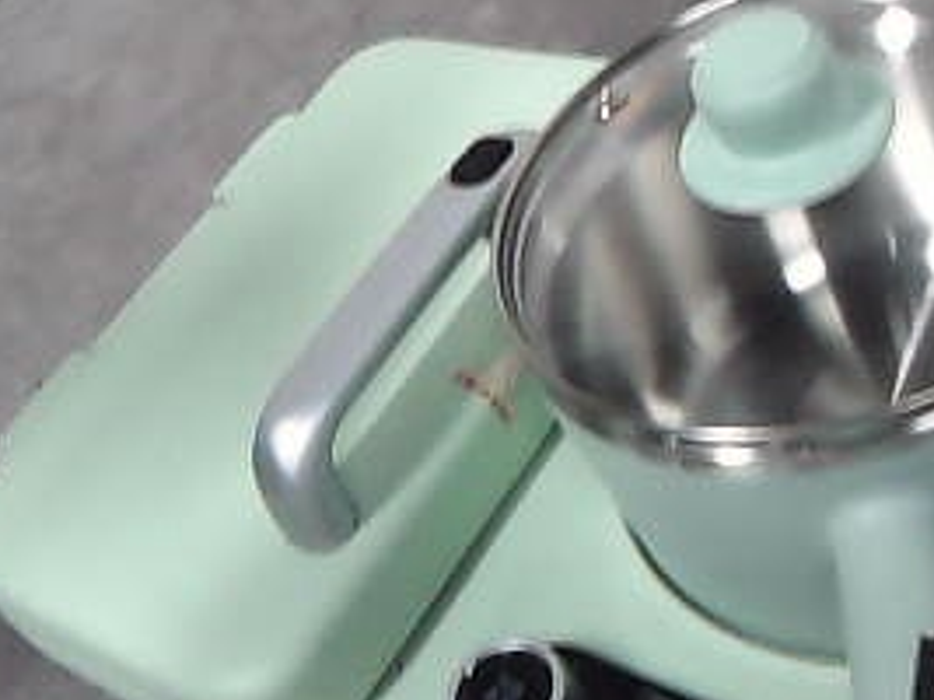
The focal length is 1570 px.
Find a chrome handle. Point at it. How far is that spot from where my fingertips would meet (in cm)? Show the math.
Where the fingertips would meet: at (446, 696), depth: about 12.3 cm
Chrome handle: at (292, 453), depth: about 42.1 cm
Forward = object depth - fingertip depth = 42.1 - 12.3 = 29.8 cm
Right of the fingertips: about -3.9 cm
Down from the fingertips: about 0.7 cm
Distance = sqrt(forward^2 + right^2 + down^2) = sqrt(29.8^2 + (-3.9)^2 + 0.7^2) = 30.1 cm
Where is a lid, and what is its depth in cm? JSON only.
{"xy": [851, 201], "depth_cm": 37.1}
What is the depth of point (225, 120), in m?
0.772
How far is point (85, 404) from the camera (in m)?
0.520
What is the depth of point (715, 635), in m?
0.407
